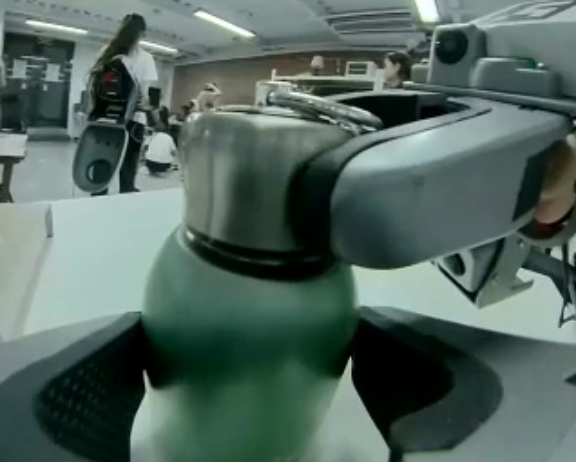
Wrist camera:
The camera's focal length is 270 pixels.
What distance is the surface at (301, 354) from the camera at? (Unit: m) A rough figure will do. 0.09 metres, roughly.
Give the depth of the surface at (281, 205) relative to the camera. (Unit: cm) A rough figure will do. Looks like 8 centimetres.
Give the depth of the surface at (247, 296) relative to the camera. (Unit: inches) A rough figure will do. Close to 3 inches.
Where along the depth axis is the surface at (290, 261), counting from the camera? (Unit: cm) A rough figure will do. It's roughly 8 centimetres from the lens.
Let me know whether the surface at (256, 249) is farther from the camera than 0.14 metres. No
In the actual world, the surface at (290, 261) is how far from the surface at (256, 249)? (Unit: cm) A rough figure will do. About 1 centimetre.
